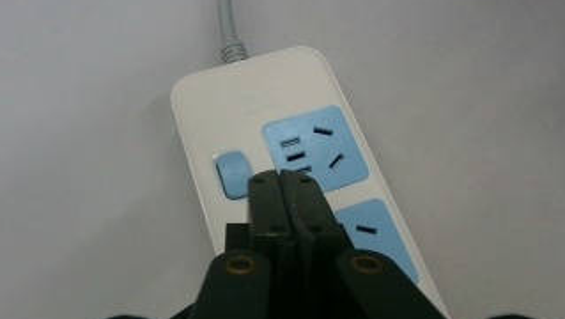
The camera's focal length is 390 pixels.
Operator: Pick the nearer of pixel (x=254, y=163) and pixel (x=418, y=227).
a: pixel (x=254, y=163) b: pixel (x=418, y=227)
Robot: a
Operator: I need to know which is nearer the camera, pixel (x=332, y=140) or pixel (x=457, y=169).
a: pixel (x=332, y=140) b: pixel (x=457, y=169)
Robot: a
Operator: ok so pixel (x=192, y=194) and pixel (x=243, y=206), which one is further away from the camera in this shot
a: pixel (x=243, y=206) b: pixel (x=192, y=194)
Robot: b
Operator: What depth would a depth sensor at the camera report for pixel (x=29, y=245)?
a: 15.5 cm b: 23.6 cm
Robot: a
